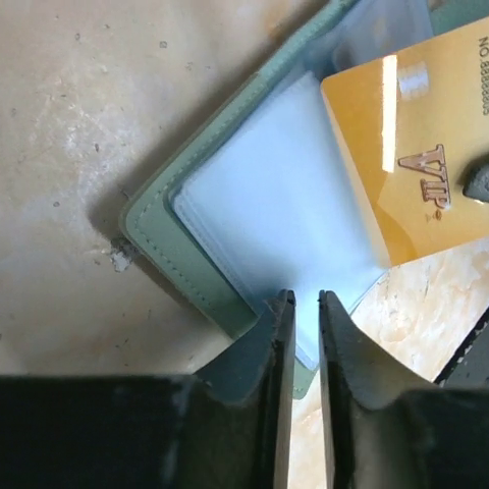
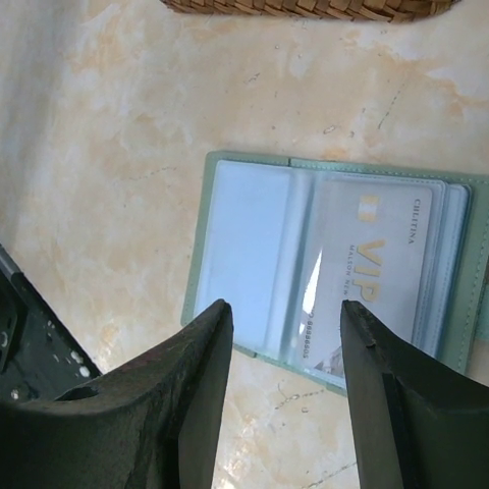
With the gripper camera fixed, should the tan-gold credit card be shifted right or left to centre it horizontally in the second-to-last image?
left
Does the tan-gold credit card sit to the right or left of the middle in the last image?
right
